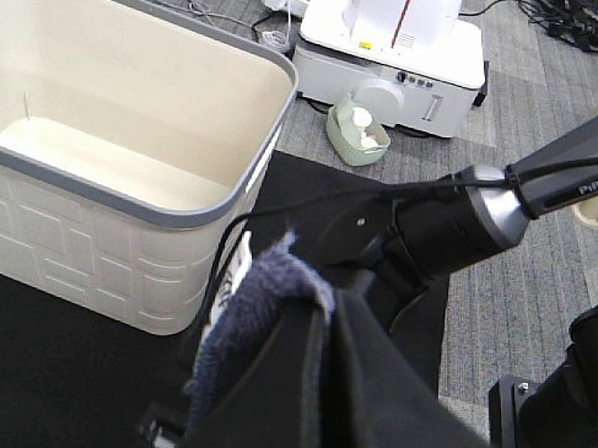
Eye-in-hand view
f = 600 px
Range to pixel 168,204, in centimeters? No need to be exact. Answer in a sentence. In camera coordinates, pixel 168,204 has a depth of 71 cm.
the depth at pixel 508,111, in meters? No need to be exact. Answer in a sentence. Pixel 508,111 lies at roughly 2.05 m from the camera.
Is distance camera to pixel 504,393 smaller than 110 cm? yes
